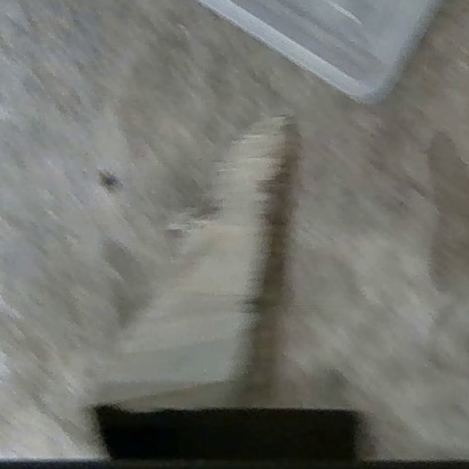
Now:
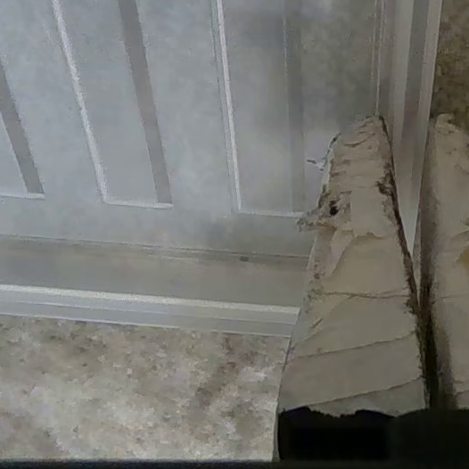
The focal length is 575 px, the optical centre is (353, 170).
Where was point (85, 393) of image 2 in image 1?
[414, 243]
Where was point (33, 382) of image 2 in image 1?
[385, 233]
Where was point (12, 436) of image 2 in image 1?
[360, 274]
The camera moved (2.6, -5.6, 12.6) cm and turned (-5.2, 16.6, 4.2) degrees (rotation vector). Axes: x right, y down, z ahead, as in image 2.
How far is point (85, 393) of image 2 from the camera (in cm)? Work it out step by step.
In image 1: (414, 243)
Lens distortion: small
Without the rotation = (414, 243) rotated by (5.2, -16.6, -4.2) degrees = (249, 192)
Disparity in y = 192 - 393 = -201 px
Pixels from centre = 192 - 170 = 22 px
Depth = (focal length * move down - pixels from centre * move ahead) / disparity = (575 * (-5.6) - 22 * 12.6) / (-201) = (-3220 - 277.2) / (-201) = -3497.2 / (-201) = 17.4 cm
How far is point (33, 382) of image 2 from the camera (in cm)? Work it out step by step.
In image 1: (385, 233)
Lens distortion: small
Without the rotation = (385, 233) rotated by (5.2, -16.6, -4.2) degrees = (219, 185)
Disparity in y = 185 - 382 = -197 px
Pixels from centre = 185 - 170 = 15 px
Depth = (focal length * move down - pixels from centre * move ahead) / disparity = (575 * (-5.6) - 15 * 12.6) / (-197) = (-3220 - 189) / (-197) = -3409 / (-197) = 17.3 cm
